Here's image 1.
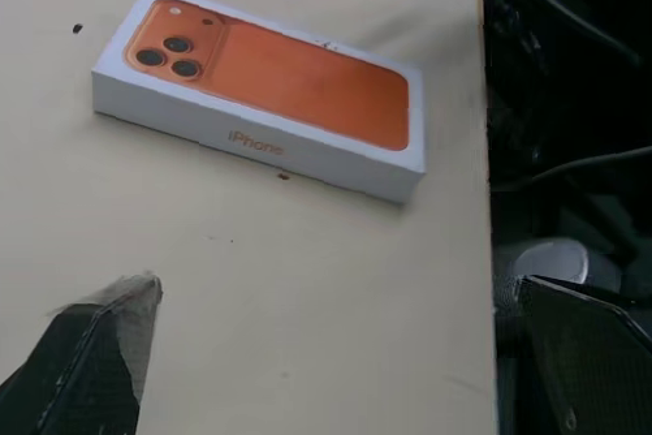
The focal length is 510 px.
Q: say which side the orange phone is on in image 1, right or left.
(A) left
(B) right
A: A
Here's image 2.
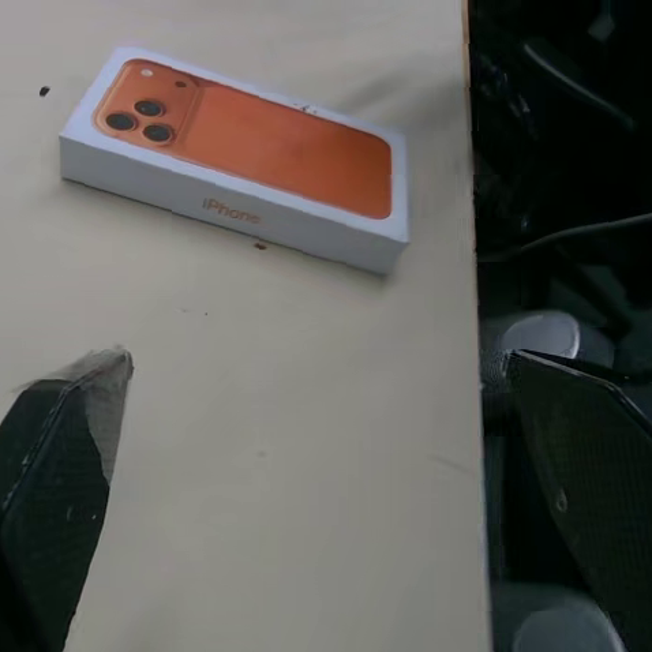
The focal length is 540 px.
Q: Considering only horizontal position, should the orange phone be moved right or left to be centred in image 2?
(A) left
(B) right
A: B
